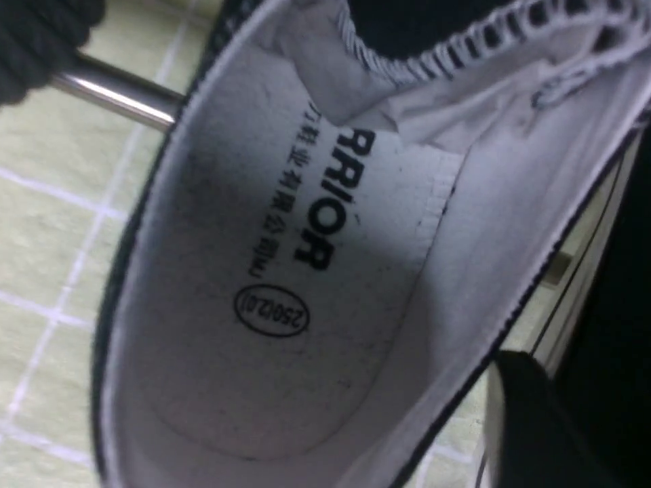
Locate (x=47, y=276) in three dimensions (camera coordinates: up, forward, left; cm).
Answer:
(-1.2, 23.0, 10.3)

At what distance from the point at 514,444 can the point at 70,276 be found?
0.195m

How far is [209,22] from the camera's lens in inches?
10.08

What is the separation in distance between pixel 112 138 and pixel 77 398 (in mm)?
100

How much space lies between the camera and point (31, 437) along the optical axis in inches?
8.69

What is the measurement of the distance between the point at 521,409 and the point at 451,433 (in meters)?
0.165

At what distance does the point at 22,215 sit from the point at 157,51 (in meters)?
0.084

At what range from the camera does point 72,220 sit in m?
0.235

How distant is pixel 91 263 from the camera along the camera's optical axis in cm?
23.4

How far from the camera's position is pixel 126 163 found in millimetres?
242

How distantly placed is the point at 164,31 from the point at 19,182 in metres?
0.083

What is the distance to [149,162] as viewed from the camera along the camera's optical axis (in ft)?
0.798

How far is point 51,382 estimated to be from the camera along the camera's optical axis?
22.5 centimetres

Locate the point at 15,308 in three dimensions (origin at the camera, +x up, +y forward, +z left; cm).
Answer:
(-2.4, 22.7, 11.4)

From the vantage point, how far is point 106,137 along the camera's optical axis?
24.3 centimetres

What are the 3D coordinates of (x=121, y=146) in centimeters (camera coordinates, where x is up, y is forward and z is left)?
(3.8, 24.3, 8.0)

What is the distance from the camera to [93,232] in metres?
0.236
